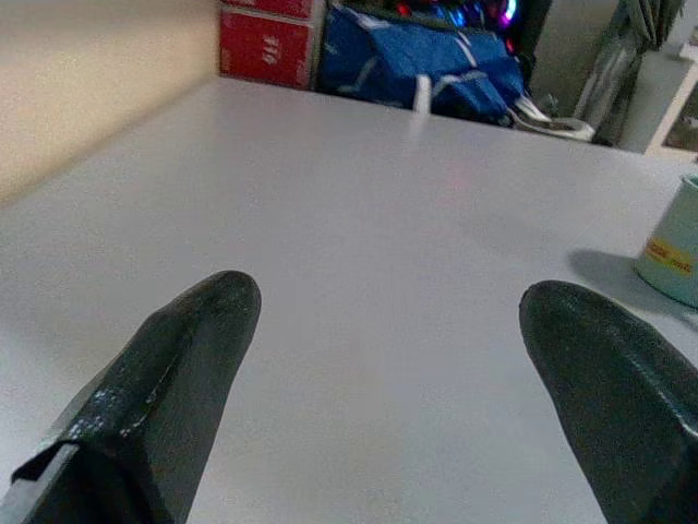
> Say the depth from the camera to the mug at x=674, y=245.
340 mm
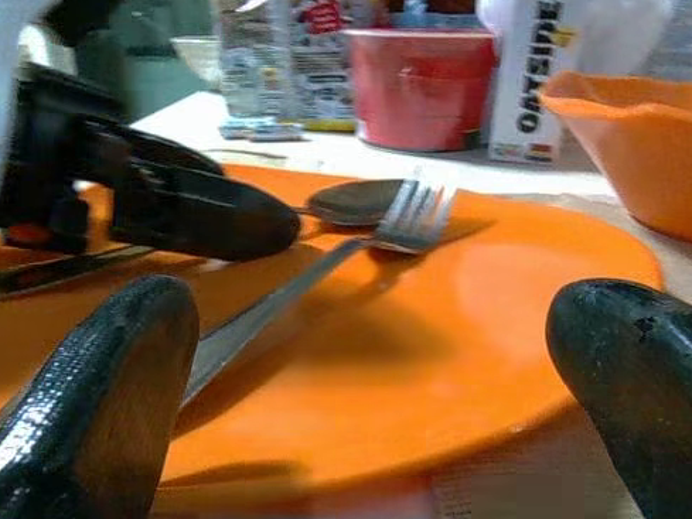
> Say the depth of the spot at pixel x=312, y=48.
473 mm
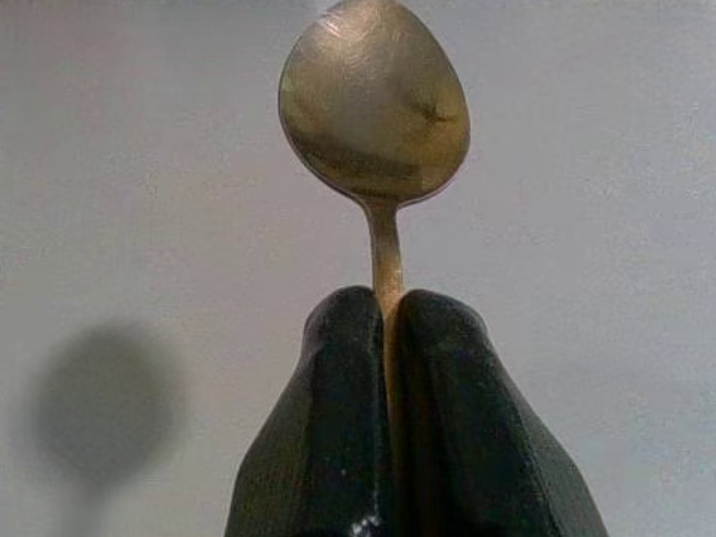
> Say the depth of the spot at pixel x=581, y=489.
65 mm
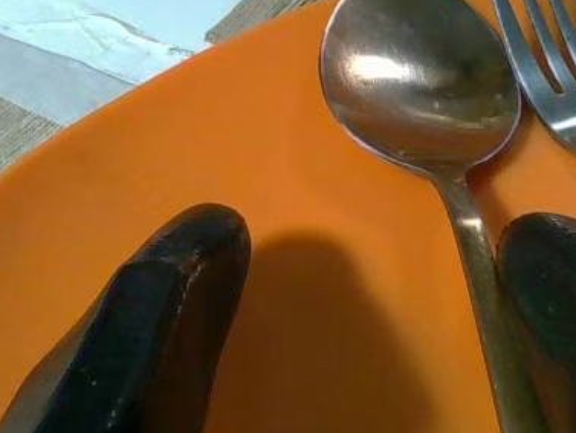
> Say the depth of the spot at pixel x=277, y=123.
126 mm
